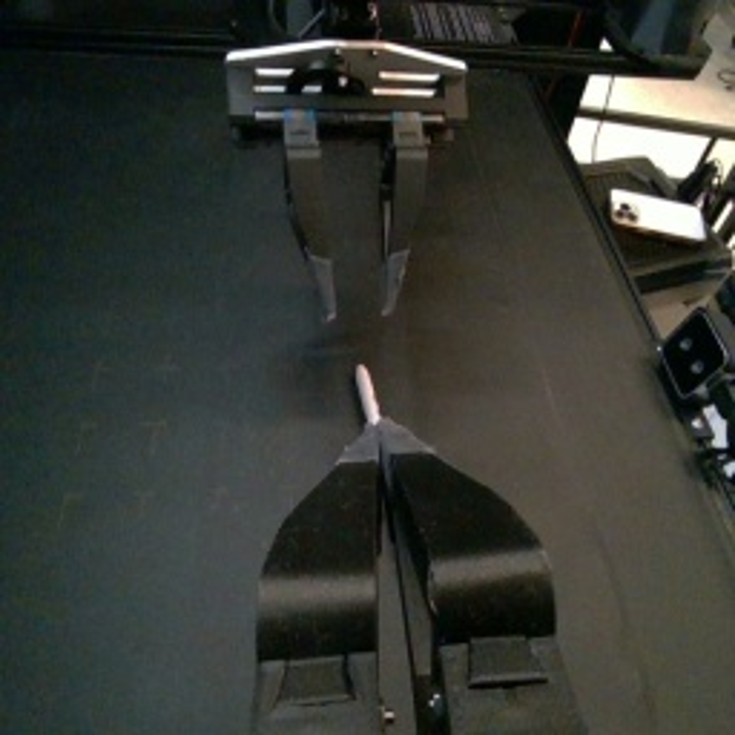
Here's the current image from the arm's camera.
(1) How far is the spot at pixel (242, 503) from me, looking through this camera?
Solution: 30.6 centimetres
(2) How far is the spot at pixel (55, 423) from me, looking through this camera?
Solution: 32.1 centimetres
(3) How far is the spot at pixel (635, 314) from me, looking through this camera?
Solution: 42.9 centimetres
